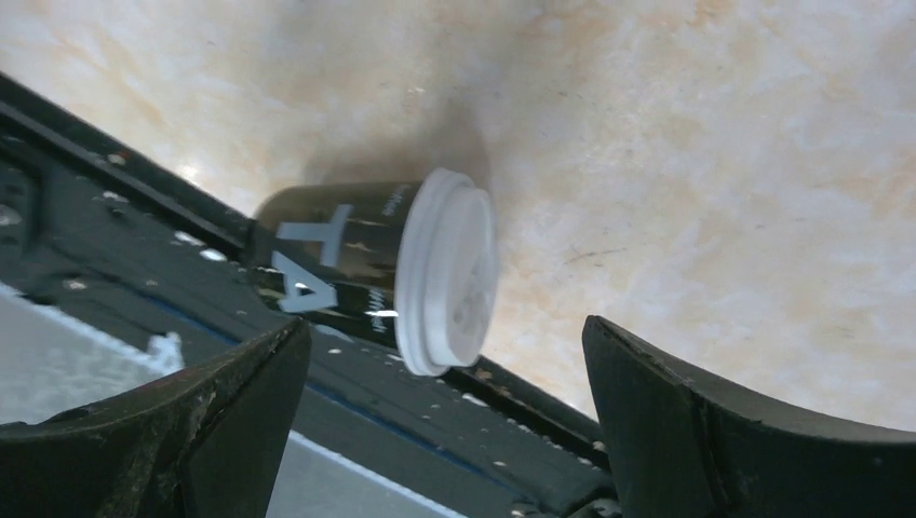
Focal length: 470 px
is the cup more right than the gripper fingers
Answer: nope
Depth reading at the cup? A rough figure will do.
Answer: 17 cm
would 1.2 cm of forward travel leave the gripper short of the white lid
Answer: yep
